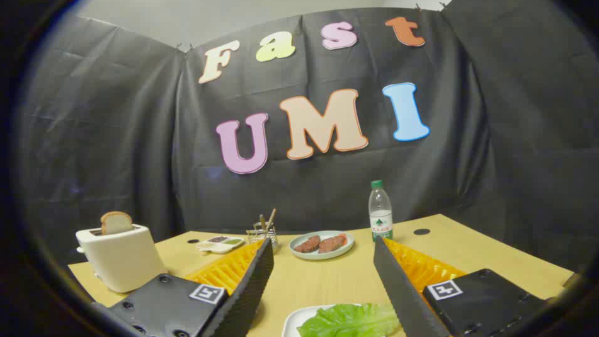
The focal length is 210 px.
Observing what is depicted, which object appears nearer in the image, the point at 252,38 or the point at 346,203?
the point at 346,203

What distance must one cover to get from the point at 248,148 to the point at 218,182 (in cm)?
27.7

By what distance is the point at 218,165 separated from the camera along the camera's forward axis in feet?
3.602

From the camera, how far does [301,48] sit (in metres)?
1.014

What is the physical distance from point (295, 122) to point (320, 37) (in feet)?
2.088

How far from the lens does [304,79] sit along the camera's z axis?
100.1 cm

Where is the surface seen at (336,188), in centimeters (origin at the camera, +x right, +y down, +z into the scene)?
(17.1, 10.5, 94.7)

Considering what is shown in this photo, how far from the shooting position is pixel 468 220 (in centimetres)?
71.9

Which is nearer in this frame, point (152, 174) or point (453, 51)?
point (453, 51)

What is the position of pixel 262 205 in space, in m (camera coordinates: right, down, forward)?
(-0.190, 0.217, 1.032)

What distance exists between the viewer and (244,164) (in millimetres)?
1065

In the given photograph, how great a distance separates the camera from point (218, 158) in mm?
1102

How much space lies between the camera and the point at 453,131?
2.403ft

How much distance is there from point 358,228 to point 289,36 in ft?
4.335

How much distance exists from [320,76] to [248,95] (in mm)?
421

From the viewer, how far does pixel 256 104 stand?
1.065 meters

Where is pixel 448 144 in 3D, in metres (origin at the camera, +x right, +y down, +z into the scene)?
(0.656, -0.119, 0.743)

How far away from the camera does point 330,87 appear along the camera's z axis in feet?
3.165

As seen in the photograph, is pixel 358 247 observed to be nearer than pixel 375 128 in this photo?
Yes

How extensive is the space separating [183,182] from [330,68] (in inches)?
44.01

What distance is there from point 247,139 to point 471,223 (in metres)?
1.259

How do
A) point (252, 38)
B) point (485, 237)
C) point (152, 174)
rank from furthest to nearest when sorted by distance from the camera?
point (252, 38) → point (152, 174) → point (485, 237)

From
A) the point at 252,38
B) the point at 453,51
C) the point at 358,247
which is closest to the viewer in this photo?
the point at 358,247
